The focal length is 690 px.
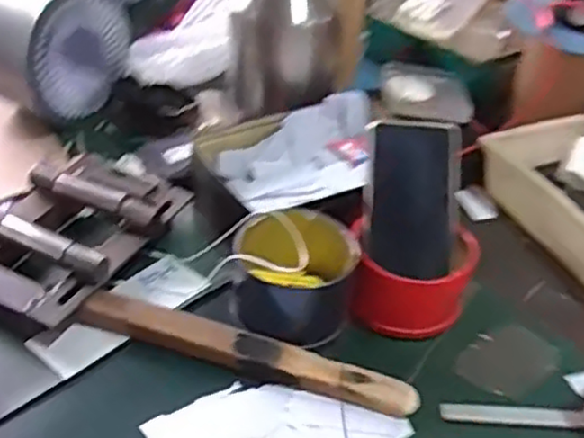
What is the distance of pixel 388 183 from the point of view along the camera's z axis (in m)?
0.61

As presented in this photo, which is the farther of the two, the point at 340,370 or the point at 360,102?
the point at 360,102

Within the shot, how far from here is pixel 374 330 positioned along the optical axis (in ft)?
1.87

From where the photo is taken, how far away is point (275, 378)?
1.734 ft

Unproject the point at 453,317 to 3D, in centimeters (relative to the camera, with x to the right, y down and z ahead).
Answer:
(13.7, 8.5, 58.8)

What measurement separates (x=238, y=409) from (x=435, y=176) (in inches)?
10.45

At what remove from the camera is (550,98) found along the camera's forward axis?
0.76 m

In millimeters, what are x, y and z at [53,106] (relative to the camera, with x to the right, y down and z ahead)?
(-264, -123, 760)

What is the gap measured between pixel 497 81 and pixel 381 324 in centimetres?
44.0

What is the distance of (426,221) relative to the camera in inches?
23.73

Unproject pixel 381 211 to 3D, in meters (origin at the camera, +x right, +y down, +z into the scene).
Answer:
(0.077, -0.005, 0.607)

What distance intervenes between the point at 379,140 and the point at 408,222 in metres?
0.08

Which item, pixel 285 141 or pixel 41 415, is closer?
pixel 41 415

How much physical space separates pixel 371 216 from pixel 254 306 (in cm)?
13.3

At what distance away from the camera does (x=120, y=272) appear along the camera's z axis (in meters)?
0.60

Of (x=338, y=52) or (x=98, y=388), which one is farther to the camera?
(x=338, y=52)

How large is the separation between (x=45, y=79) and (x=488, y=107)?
1.755ft

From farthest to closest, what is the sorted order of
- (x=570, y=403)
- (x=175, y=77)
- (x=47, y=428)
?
1. (x=175, y=77)
2. (x=570, y=403)
3. (x=47, y=428)

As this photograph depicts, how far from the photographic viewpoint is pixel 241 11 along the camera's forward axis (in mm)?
746

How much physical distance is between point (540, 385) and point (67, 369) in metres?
0.38

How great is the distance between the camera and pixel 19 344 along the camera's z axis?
546 mm

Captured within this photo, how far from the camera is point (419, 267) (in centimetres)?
59.4

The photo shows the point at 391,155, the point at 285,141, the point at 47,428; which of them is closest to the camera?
the point at 47,428
